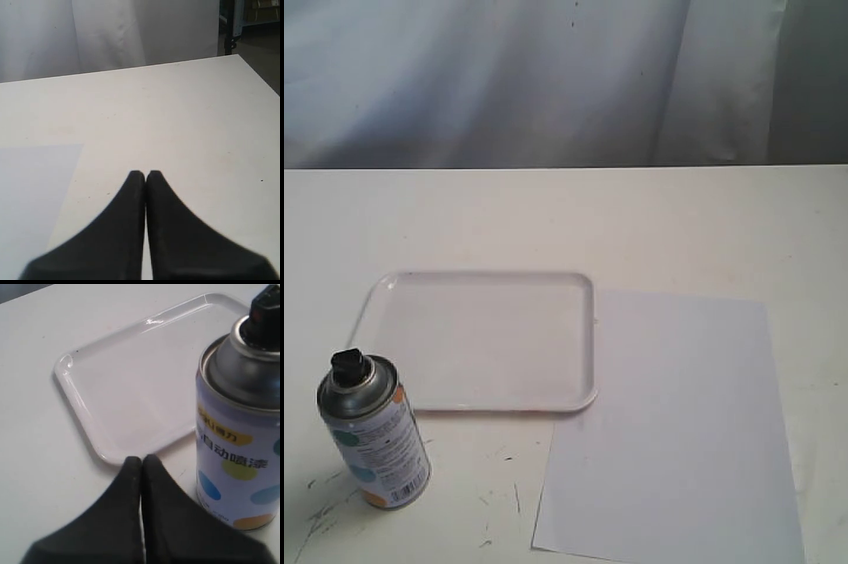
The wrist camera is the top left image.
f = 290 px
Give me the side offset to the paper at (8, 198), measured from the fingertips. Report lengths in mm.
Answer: From here, 165 millimetres left.
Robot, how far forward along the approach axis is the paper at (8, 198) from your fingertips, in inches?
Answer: 8.2 inches in the pointing direction.
